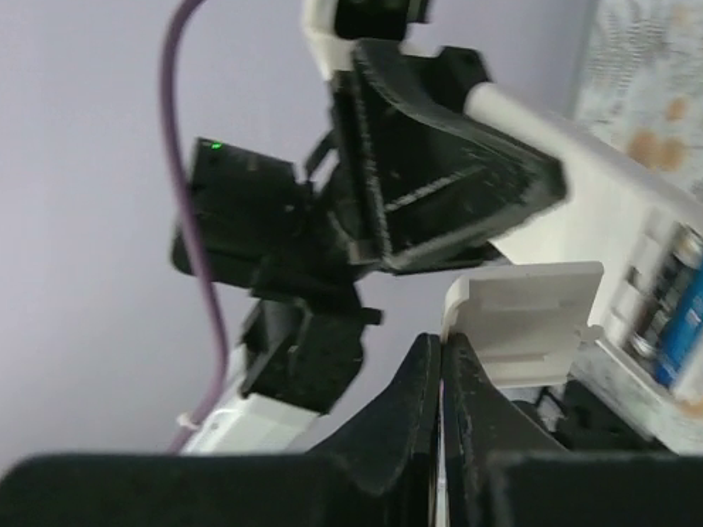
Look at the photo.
Q1. What distance is the spot at (690, 43) from the camera at? Use a full sentence.
A1. In this image, the depth of the spot at (690, 43) is roughly 47.6 centimetres.

Q2. Looking at this photo, is the spot at (362, 218) farther from the camera than the spot at (503, 112)?
A2. Yes.

Q3. Estimate how far from the lens the spot at (376, 452) is. Use a full sentence.
A3. In camera coordinates, the spot at (376, 452) has a depth of 7.7 centimetres.

Q4. Guess how far the spot at (505, 376) is from the lens. Use a full sentence.
A4. The depth of the spot at (505, 376) is 14.5 centimetres.

Q5. From the camera's viewpoint, is the spot at (118, 434) closer in than the spot at (423, 176)?
A5. No.

Q6. Distance, the spot at (376, 452) to the spot at (423, 176)? Use a full sentence.
A6. The real-world distance between the spot at (376, 452) and the spot at (423, 176) is approximately 17.5 centimetres.

Q7. Using depth, how far is the spot at (503, 112) from the spot at (505, 376)? Use a full sentence.
A7. The real-world distance between the spot at (503, 112) and the spot at (505, 376) is approximately 10.8 centimetres.

